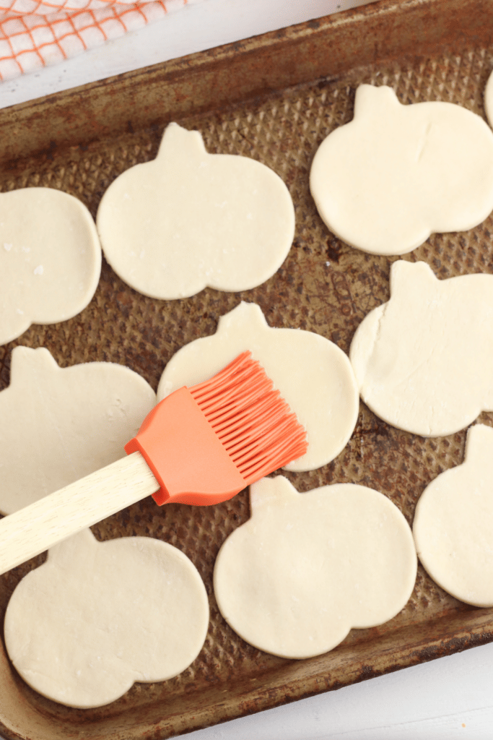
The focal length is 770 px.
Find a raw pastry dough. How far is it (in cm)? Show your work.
Location: (314, 566)
Edge pixels: (218, 602), (410, 532)
Apparent size = √((410 - 218)² + (602 - 532)²) = 204 px
Physical size ≈ 8.2 cm
Depth = focal length · physical size / apparent size = 770 · 8.2 / 204 = 31.0 cm
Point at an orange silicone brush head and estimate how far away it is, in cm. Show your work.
Location: (219, 435)
Edge pixels: (151, 467), (286, 404)
Apparent size = √((286 - 151)² + (467 - 404)²) = 149 px
Physical size ≈ 5.8 cm
Depth = focal length · physical size / apparent size = 770 · 5.8 / 149 = 30.0 cm
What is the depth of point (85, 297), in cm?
32.5
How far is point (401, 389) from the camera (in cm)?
31.8
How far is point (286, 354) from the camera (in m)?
0.319
